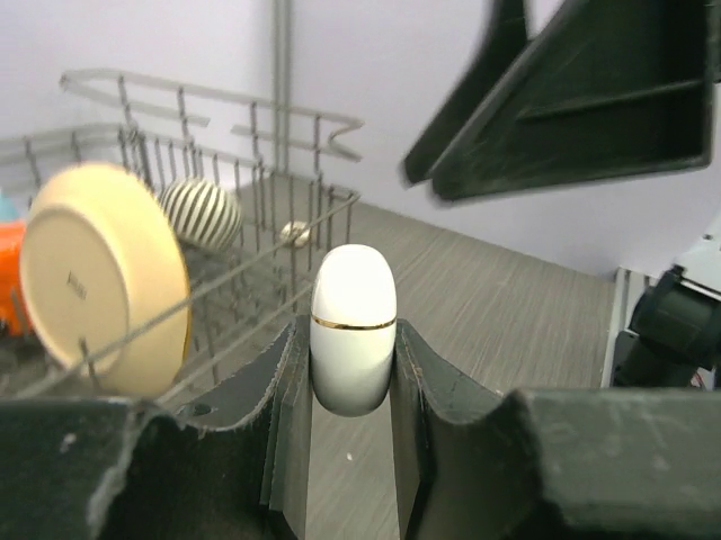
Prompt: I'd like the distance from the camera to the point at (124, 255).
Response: 30.9 centimetres.

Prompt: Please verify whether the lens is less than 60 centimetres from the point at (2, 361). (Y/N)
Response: Y.

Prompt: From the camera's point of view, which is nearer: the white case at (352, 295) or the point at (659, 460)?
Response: The point at (659, 460).

